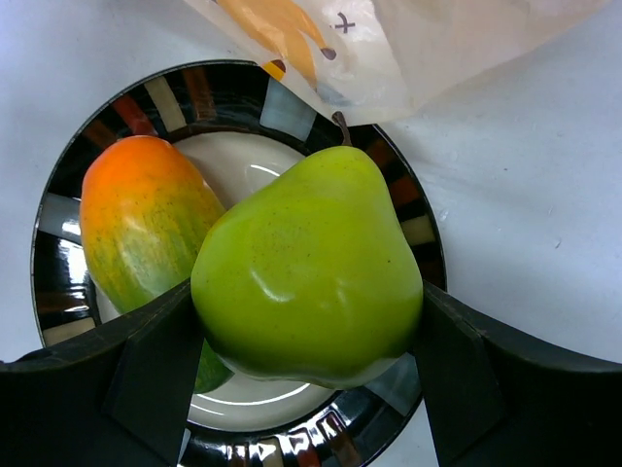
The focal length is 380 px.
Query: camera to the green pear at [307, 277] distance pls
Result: 9.9 cm from the camera.
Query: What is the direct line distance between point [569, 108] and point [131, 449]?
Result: Around 19.6 cm, point to point.
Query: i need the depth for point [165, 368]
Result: Roughly 10.1 cm.
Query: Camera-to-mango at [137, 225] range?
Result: Looks like 14.9 cm.
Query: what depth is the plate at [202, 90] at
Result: Looks like 18.4 cm.
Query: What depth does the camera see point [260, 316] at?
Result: Estimated at 9.9 cm.
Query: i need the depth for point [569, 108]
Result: Roughly 16.1 cm from the viewpoint.
